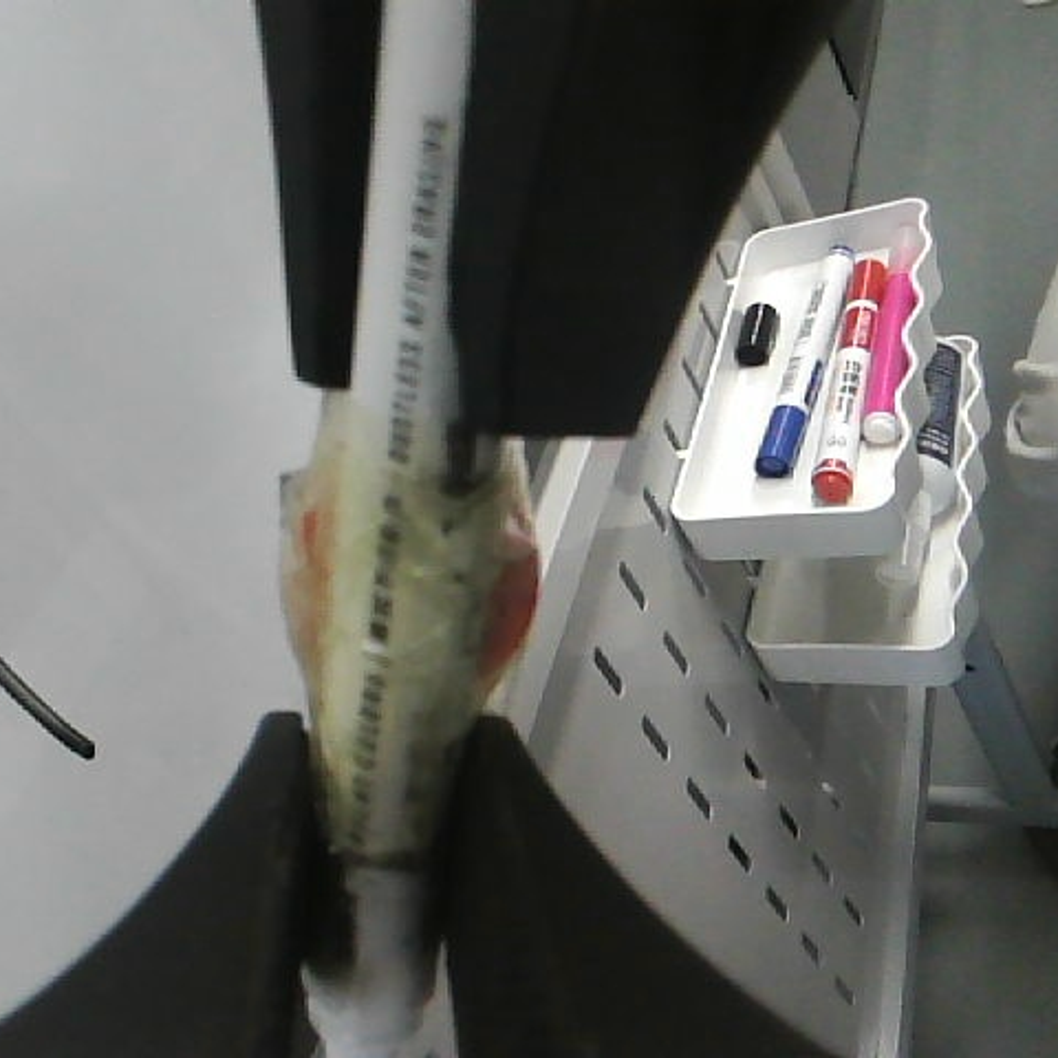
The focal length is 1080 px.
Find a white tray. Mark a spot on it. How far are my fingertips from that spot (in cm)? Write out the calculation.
Where the fingertips would meet: pixel (385, 794), depth ≈ 11.6 cm
White tray: pixel (732, 512), depth ≈ 44.8 cm
Forward = object depth - fingertip depth = 44.8 - 11.6 = 33.2 cm
Right of the fingertips ≈ 14.2 cm
Down from the fingertips ≈ -2.2 cm
Distance = √(forward² + right² + down²) = √(33.2² + 14.2² + (-2.2)²) = 36.2 cm
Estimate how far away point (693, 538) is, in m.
0.454
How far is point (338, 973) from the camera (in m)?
0.104
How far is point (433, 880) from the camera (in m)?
0.104
